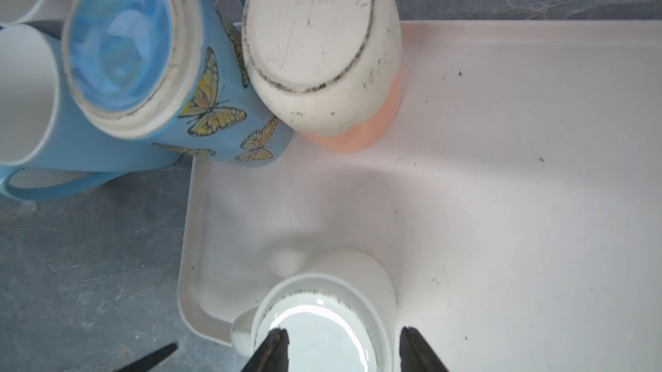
(1) Scanning the picture left to right like English text, which would you reach first, the white mug at (333, 306) or the blue butterfly mug at (159, 85)?
Solution: The blue butterfly mug
(2) Suppose someone exchanges the positions of the white mug at (333, 306) and the blue butterfly mug at (159, 85); where would the white mug at (333, 306) sit relative to the blue butterfly mug at (159, 85) in the photo, left or right?
Solution: Left
(3) Viewing this photo on a small screen that starts at the top and scrolls down, which of the blue butterfly mug at (159, 85) or the white mug at (333, 306) comes into view first?
Solution: The blue butterfly mug
